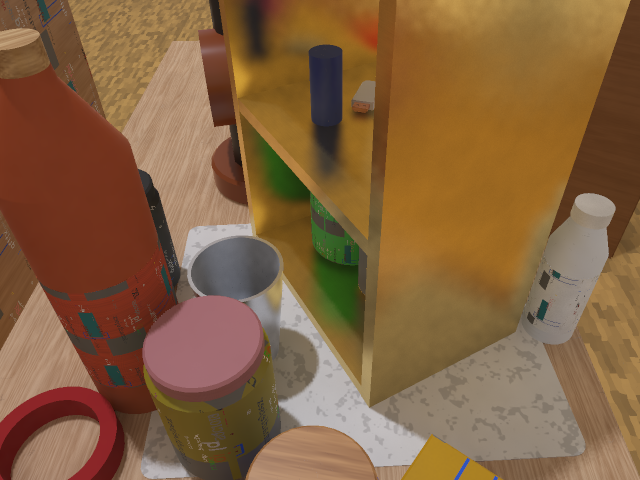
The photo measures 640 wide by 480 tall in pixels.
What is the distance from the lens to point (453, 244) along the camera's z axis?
0.38 metres

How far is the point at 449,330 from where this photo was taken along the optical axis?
0.46 meters

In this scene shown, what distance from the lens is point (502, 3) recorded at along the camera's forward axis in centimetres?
27.2

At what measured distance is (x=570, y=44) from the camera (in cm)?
31.5

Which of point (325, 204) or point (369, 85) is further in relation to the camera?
point (369, 85)

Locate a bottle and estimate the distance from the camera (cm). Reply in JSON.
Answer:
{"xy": [80, 219], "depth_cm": 32.9}

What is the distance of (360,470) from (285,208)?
34.4cm

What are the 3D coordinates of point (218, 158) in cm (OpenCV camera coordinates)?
(-13.1, -10.5, 70.1)

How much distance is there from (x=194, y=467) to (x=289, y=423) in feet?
0.28

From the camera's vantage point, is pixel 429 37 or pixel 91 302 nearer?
pixel 429 37

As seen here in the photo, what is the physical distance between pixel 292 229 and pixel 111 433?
0.29 meters

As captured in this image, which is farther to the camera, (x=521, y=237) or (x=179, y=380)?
(x=521, y=237)

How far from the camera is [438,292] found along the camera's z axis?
410 millimetres

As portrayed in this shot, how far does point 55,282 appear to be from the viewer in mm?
361

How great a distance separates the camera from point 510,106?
12.67 inches

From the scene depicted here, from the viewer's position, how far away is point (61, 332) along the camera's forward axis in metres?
0.54

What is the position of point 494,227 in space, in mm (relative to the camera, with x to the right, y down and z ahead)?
(127, -9, 393)

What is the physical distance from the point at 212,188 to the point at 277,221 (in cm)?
13.6
